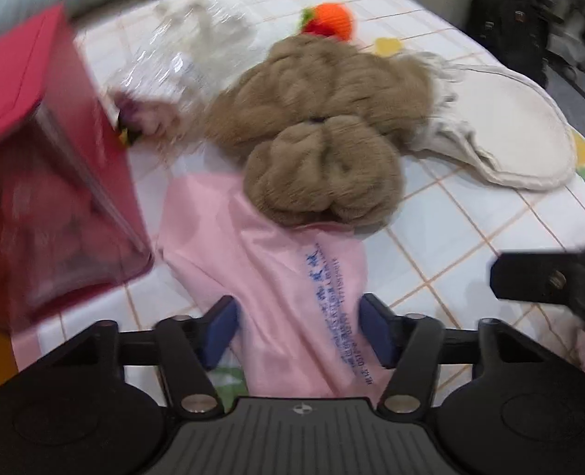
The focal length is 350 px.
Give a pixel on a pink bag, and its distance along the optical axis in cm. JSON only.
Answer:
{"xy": [282, 282], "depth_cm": 16.4}

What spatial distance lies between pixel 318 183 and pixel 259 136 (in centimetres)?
4.5

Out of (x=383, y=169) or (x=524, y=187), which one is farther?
(x=524, y=187)

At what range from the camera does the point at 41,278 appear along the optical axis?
5.43 inches

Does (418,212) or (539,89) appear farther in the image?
(539,89)

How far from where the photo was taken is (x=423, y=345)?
83 millimetres

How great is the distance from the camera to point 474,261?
173 mm

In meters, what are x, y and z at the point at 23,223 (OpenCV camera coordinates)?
(-0.111, -0.004, 0.111)

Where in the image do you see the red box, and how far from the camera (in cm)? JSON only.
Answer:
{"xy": [22, 171], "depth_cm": 9.4}

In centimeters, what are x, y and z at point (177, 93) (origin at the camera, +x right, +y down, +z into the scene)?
(-6.5, -8.0, 17.4)

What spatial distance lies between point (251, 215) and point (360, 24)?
0.246 meters

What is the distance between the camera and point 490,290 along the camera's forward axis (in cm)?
16.4

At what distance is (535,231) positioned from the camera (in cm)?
17.9

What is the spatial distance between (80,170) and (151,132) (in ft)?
0.340

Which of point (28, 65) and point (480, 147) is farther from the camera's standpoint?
point (480, 147)

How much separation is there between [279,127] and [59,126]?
0.340 feet

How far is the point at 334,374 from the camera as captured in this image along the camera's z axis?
14.1cm

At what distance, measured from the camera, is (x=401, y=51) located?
26.4cm

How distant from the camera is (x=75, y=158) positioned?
0.348 feet
